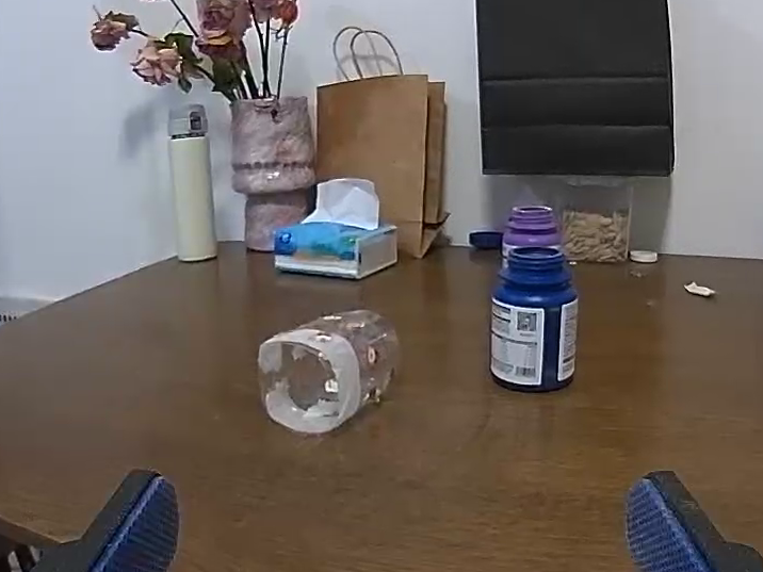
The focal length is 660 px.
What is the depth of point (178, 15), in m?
1.056
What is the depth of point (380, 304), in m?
0.709
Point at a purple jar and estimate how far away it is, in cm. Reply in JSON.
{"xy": [533, 223], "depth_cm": 66.3}
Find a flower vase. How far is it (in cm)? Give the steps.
Pixel: (273, 150)
Opposite edges: (232, 176), (315, 171)
Span in the image = √((315 − 232)² + (176 − 171)²) = 83 px
Actual span ≈ 12.8 cm
Distance = focal length × actual span ÷ span in the image = 660 × 12.8 ÷ 83 = 101.8 cm
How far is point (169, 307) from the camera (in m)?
0.715
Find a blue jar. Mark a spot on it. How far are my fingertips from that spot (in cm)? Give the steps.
Where the fingertips would meet: at (407, 476), depth ≈ 12.9 cm
Blue jar: at (533, 309), depth ≈ 45.0 cm
Ahead = object depth − fingertip depth = 45.0 − 12.9 = 32.1 cm
Right of the fingertips ≈ 9.0 cm
Down from the fingertips ≈ -2.7 cm
Distance = √(ahead² + right² + down²) = √(32.1² + 9.0² + (-2.7)²) = 33.4 cm
